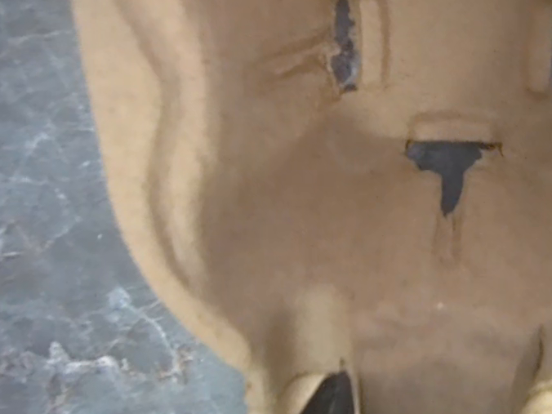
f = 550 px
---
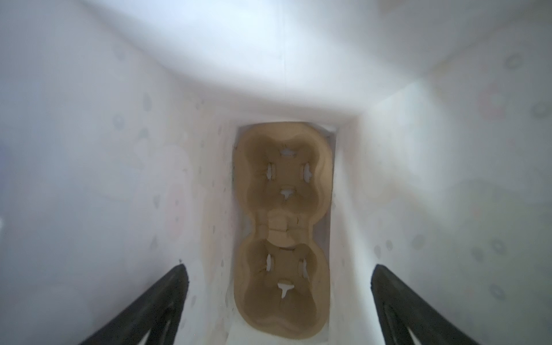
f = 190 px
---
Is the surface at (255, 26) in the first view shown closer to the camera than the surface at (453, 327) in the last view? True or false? False.
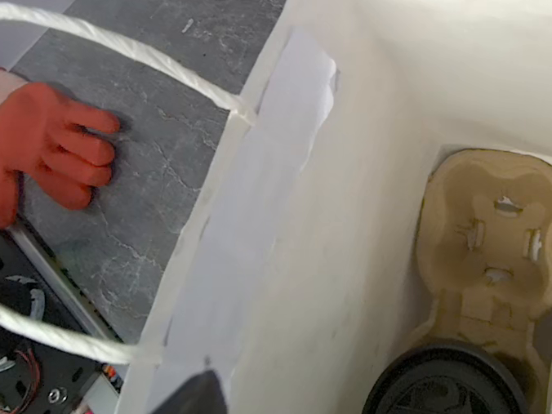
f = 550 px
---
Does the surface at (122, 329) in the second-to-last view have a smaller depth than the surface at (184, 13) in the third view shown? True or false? True.
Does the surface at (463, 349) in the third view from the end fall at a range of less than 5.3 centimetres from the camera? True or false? False.
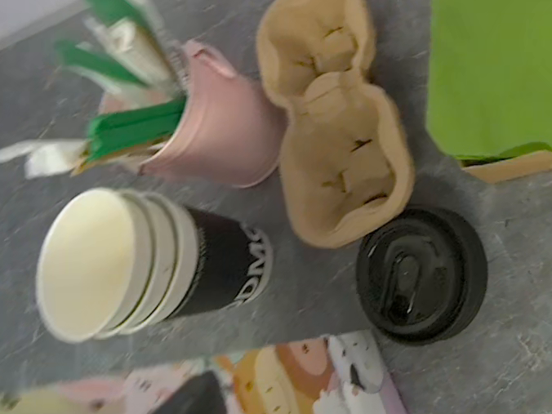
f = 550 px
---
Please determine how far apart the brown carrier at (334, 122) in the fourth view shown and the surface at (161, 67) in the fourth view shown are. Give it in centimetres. 12.7
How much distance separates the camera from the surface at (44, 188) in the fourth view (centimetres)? 73.5
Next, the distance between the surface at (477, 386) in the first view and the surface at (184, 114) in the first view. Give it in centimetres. 6.2
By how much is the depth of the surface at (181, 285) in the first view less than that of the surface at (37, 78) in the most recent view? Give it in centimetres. 68.4
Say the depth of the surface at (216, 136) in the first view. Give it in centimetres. 9.5
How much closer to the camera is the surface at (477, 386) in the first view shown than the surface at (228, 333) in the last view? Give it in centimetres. 44.4
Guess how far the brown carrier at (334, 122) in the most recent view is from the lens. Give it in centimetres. 43.7
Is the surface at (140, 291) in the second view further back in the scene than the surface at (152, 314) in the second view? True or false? True.
